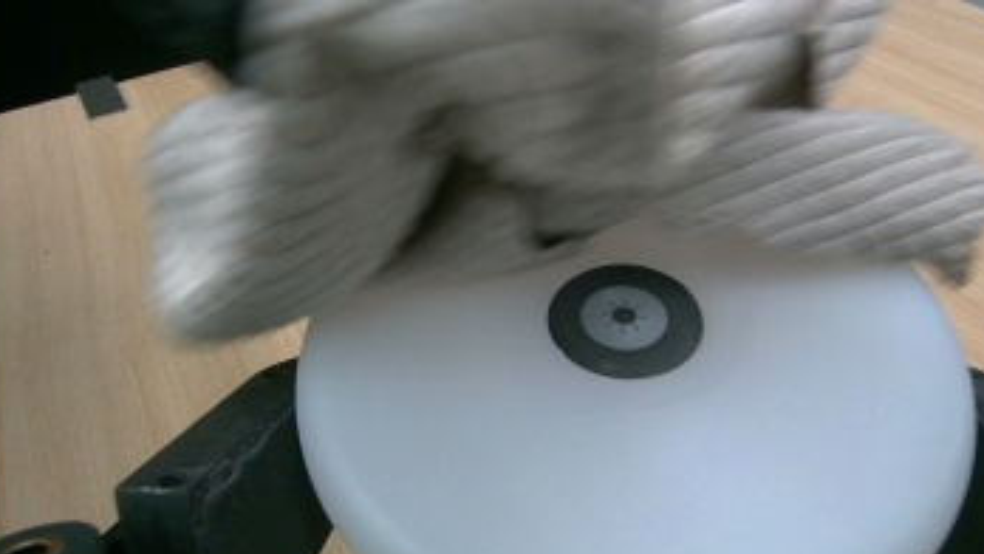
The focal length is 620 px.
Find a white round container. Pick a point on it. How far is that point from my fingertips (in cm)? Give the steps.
Where the fingertips would meet: at (607, 374), depth ~ 11.2 cm
White round container: at (637, 467), depth ~ 5.9 cm
Forward = object depth - fingertip depth = 5.9 - 11.2 = -5.3 cm
Right of the fingertips ~ -0.1 cm
Down from the fingertips ~ 0.6 cm
Straight-line distance = sqrt(forward**2 + right**2 + down**2) = sqrt((-5.3)**2 + (-0.1)**2 + 0.6**2) = 5.3 cm
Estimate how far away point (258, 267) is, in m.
0.069
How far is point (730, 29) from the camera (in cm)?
7.0
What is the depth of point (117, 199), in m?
0.300
